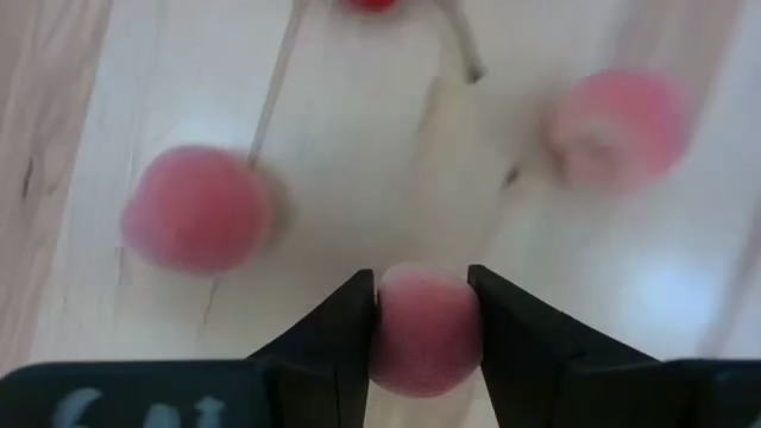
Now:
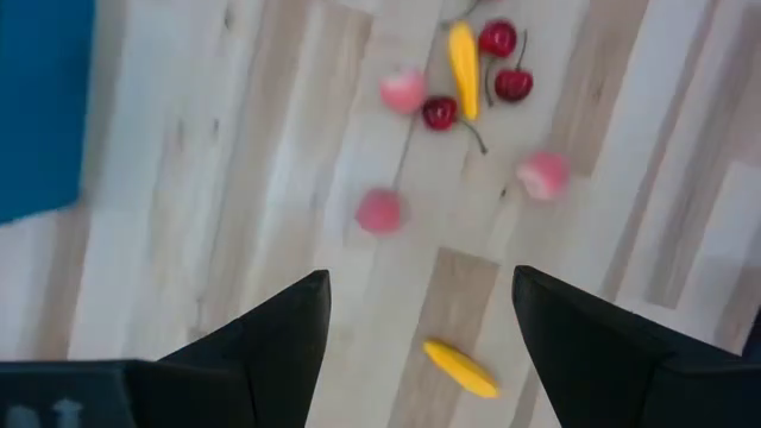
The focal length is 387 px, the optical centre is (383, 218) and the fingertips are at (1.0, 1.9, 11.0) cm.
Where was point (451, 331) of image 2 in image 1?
out of view
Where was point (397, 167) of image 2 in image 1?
[264, 102]
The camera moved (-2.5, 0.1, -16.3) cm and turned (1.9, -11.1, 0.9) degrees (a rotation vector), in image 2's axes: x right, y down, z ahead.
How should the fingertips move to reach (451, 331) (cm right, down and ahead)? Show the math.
Same point in image 1: out of view, so can't triangulate
Depth: about 28.7 cm
Right of the camera = (x - centre x) * depth / focal length = (451 - 383) * 28.7 / 387 = 5.0 cm
Down from the camera = (y - centre y) * depth / focal length = (331 - 218) * 28.7 / 387 = 8.4 cm
Offset = (right, down, depth) - fingertips = (5.0, 8.4, 28.7) - (1.0, 1.9, 11.0) = (4.0, 6.5, 17.7) cm
Between the fingers? no
